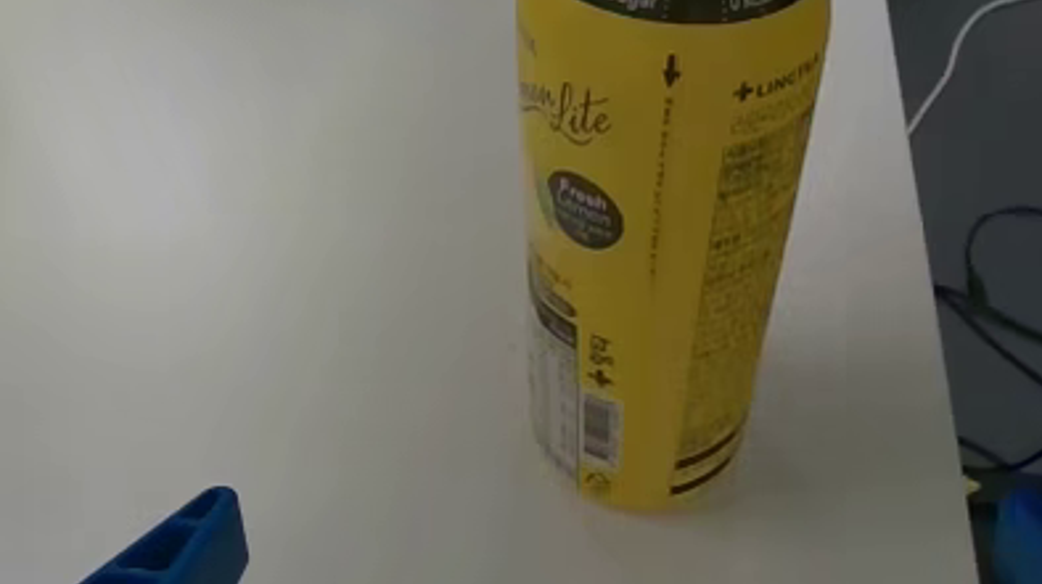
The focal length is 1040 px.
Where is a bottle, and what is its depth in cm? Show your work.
Position in the image: (662, 165)
Endpoints: (519, 96), (815, 96)
Apparent size = 815 - 519 = 296 px
Physical size ≈ 5.9 cm
Distance from the camera = focal length * physical size / apparent size = 1040 * 5.9 / 296 = 20.7 cm
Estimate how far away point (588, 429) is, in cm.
26.6
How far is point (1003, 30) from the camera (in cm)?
176.6
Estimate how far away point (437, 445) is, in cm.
30.7
